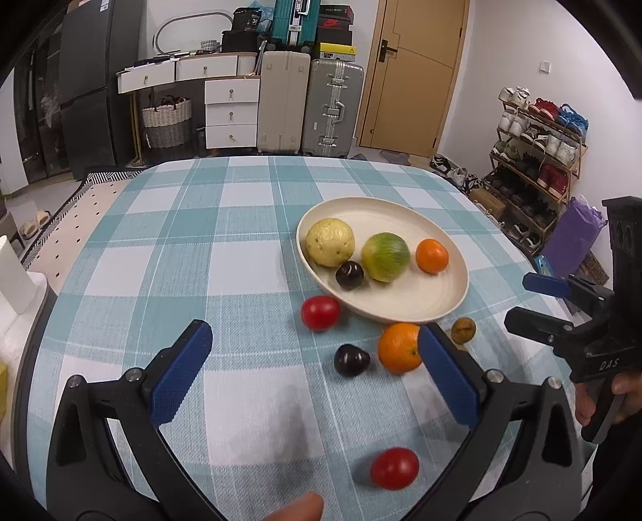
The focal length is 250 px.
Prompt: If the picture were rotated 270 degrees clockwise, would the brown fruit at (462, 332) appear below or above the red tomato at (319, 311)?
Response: above

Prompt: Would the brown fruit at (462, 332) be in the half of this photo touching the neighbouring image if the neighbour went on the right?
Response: yes

